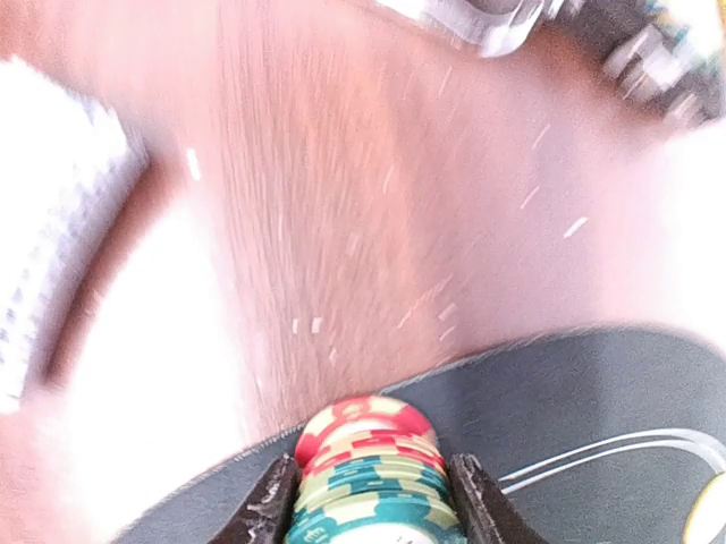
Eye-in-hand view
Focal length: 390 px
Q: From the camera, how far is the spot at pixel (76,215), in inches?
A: 3.0 in
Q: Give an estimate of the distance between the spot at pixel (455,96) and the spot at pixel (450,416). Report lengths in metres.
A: 0.104 m
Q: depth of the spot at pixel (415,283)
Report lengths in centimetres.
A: 11.2 cm
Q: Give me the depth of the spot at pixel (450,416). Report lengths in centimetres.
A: 11.0 cm
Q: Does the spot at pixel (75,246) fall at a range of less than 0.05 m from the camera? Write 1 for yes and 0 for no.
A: 0
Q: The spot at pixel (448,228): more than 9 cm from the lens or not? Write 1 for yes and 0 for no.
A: 1
